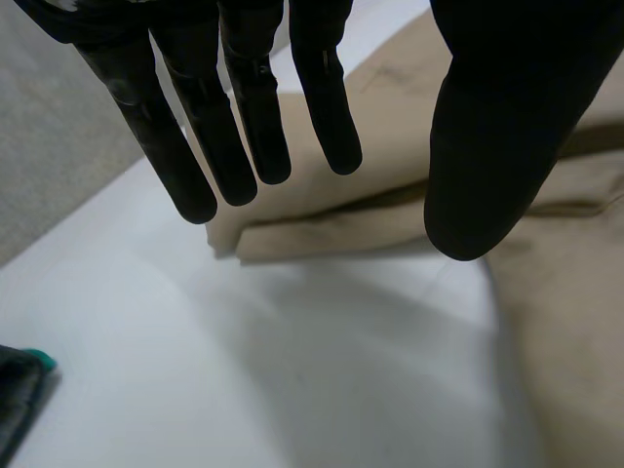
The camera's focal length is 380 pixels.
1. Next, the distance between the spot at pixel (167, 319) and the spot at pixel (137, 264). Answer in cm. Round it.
9 cm
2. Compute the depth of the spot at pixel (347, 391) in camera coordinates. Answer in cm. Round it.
17 cm
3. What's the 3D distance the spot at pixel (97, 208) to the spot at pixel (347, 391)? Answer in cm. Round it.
46 cm
